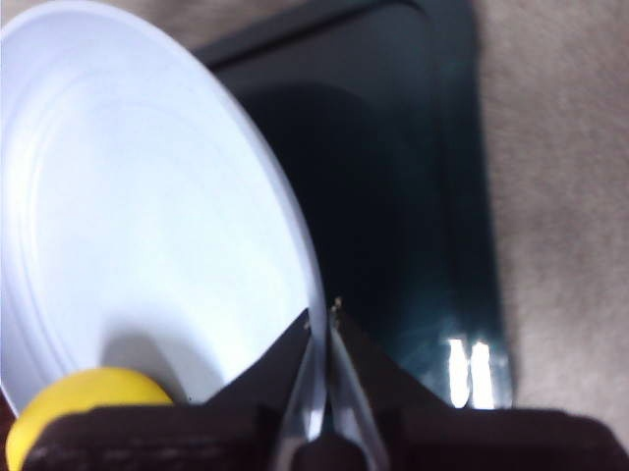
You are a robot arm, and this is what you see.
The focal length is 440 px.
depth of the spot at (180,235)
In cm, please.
16.9 centimeters
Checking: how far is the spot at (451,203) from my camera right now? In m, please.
0.145 meters
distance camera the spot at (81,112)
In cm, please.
17.2 centimeters
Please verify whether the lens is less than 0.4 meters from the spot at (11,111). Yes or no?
Yes
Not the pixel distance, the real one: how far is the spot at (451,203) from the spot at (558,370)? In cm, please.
6.1 centimeters
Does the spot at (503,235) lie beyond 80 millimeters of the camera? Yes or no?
Yes
